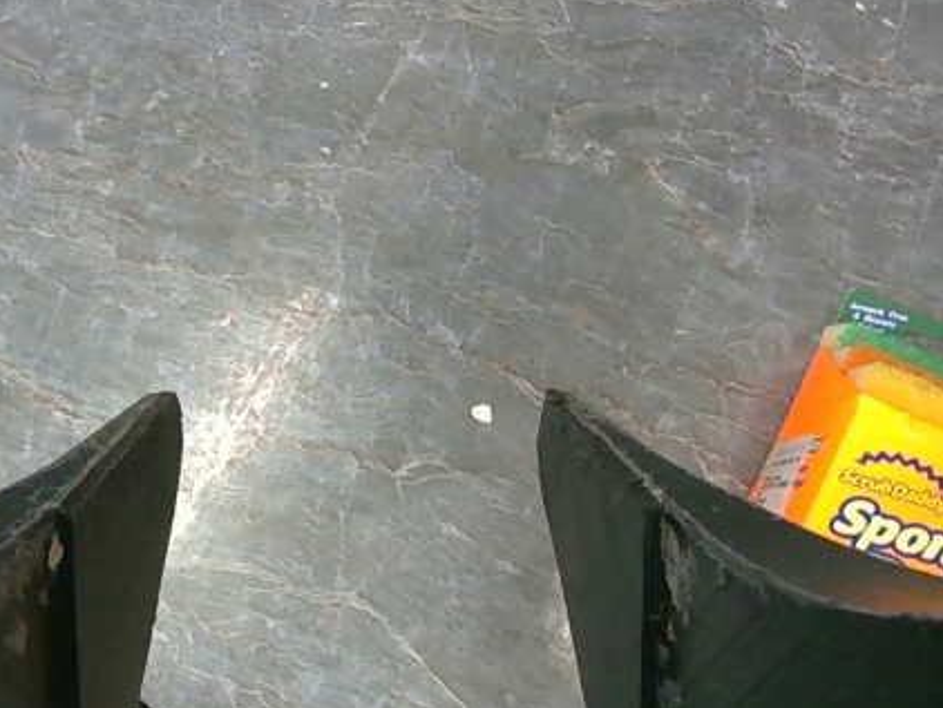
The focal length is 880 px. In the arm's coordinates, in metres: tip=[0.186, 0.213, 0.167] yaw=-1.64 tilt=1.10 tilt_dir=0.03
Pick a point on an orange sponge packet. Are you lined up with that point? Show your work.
Orange sponge packet: pixel (932, 452)
Going straight down, the gripper lands at: (442, 456)
Offset right in the picture ~ 0.127 m
Offset up in the picture ~ -0.004 m
Picture right, in the arm's axes = (cos(yaw), sin(yaw)) = (cos(-1.64), sin(-1.64)) = (-0.069, -0.998)
Picture up, in the arm's axes = (-sin(yaw), cos(yaw)) = (0.998, -0.069)
Move = offset right * picture right + offset up * picture up = 0.127 * (-0.069, -0.998) + (-0.004) * (0.998, -0.069) = (-0.013, -0.126) m
Goal = tip + move = (0.186, 0.213) + (-0.013, -0.126) = (0.173, 0.087) m
Length of the move = sqrt((-0.013)**2 + (-0.126)**2) = 0.127 m
Lined up (within 0.02 m)? 0.127 >= 0.02, so no
